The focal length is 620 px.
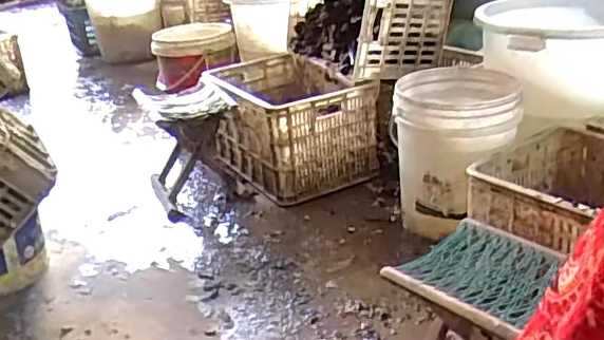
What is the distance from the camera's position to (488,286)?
0.952 meters

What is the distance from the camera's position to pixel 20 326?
143.1cm

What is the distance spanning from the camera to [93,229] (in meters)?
1.884

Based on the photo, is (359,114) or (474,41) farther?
(474,41)

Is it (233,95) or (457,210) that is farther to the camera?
(233,95)

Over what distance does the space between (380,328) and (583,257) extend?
3.679 feet

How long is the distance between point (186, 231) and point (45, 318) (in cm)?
47.6

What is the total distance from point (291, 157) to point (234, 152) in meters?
0.344

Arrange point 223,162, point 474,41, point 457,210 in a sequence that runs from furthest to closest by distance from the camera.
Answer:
point 474,41
point 223,162
point 457,210

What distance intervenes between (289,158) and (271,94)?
23.89 inches

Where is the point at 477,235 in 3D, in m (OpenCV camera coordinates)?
(0.303, 0.114, 1.065)

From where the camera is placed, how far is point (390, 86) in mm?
1946

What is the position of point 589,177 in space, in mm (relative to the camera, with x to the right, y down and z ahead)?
(657, 18, 1411)

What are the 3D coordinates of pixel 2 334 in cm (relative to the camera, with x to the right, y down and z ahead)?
(-68.0, 37.3, 140.3)

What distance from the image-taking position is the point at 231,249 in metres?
1.682

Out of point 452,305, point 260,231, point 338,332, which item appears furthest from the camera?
point 260,231

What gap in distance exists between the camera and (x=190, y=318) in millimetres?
1412

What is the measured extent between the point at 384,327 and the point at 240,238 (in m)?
0.569

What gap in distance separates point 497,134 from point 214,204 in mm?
940

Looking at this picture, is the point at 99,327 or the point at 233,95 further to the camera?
the point at 233,95

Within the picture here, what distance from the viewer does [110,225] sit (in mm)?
1904

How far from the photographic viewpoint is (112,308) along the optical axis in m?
1.465

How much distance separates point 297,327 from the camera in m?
1.336
